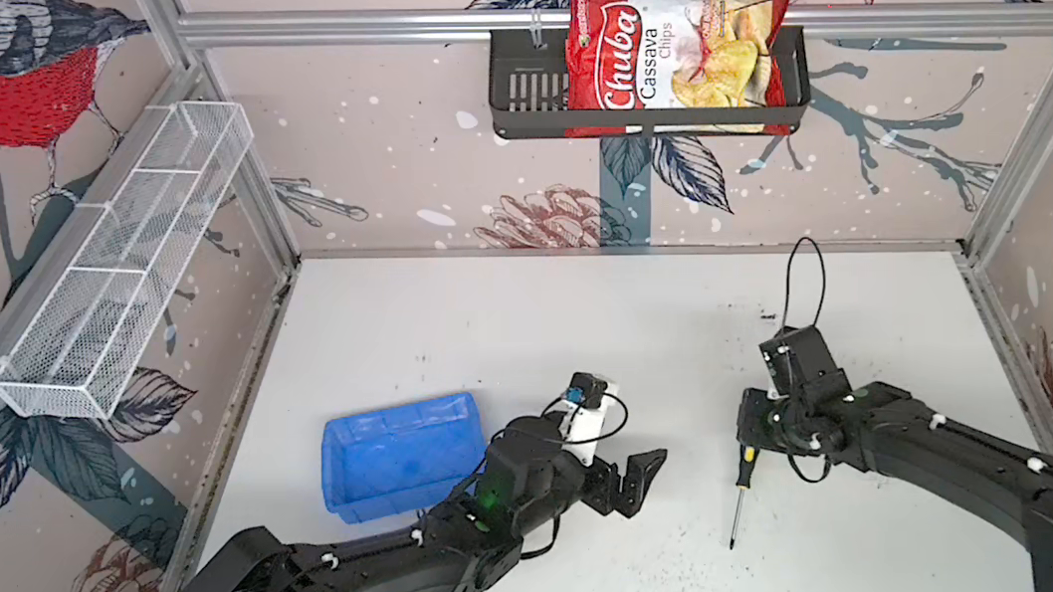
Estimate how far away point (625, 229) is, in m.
1.253
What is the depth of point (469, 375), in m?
1.080
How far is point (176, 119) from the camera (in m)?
0.910
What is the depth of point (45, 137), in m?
0.753
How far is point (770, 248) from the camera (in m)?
1.267
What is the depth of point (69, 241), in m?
0.745
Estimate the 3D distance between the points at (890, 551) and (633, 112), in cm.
63.4
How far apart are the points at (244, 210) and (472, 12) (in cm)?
49.8
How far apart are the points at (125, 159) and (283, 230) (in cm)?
38.8
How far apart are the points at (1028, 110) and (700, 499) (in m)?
0.750
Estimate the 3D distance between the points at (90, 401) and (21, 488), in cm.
16.7
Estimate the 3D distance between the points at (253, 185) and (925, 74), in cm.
102.9
